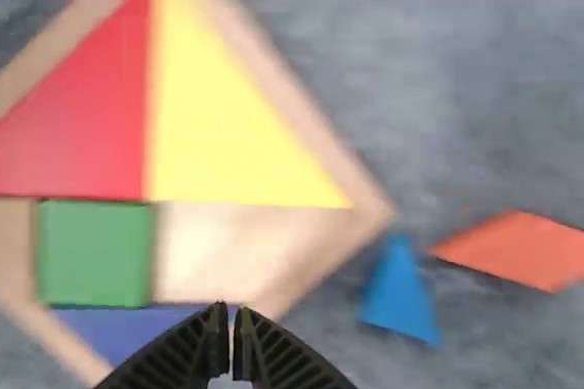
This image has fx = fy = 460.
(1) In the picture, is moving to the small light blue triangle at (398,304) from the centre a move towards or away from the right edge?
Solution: towards
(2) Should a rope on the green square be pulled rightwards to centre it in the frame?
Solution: yes
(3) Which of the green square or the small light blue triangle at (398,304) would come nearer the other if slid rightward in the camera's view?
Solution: the green square
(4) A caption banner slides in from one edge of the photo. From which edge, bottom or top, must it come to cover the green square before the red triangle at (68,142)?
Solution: bottom
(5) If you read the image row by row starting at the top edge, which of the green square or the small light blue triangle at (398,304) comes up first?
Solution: the green square
